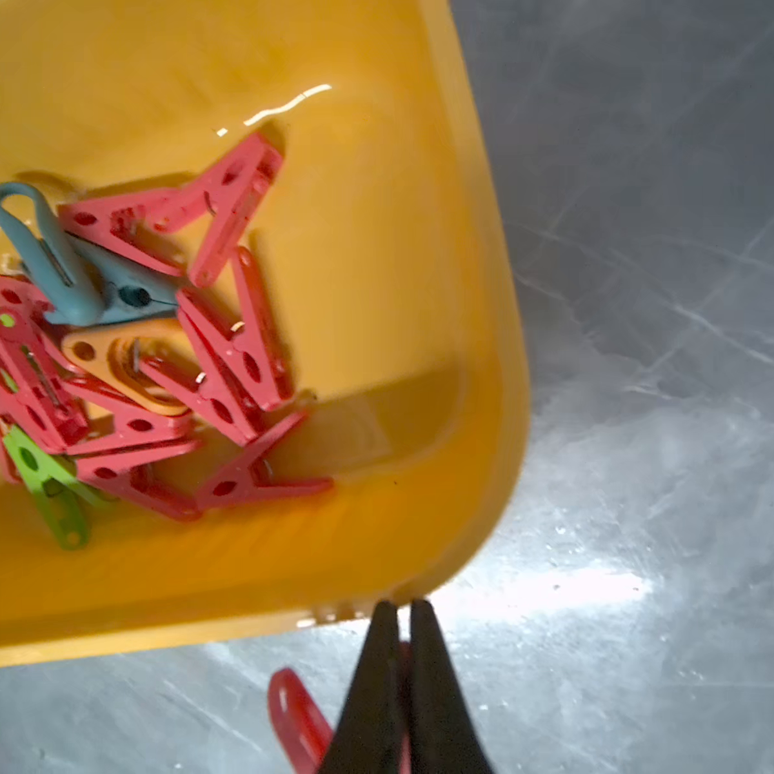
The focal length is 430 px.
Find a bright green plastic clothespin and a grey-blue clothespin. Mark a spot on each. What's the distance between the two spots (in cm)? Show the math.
Bright green plastic clothespin: pixel (48, 476), depth ≈ 18.4 cm
Grey-blue clothespin: pixel (57, 269), depth ≈ 15.2 cm
Gap in the image plane ≈ 8.0 cm
Depth gap = 18.4 − 15.2 = 3.2 cm
Distance = √(gap in the image plane² + depth gap²) = √(8.0² + 3.2²) = 8.6 cm
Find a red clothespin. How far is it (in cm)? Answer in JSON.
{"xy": [246, 342], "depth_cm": 16.3}
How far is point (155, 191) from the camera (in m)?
0.162
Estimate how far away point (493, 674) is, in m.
0.167
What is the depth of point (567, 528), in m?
0.157
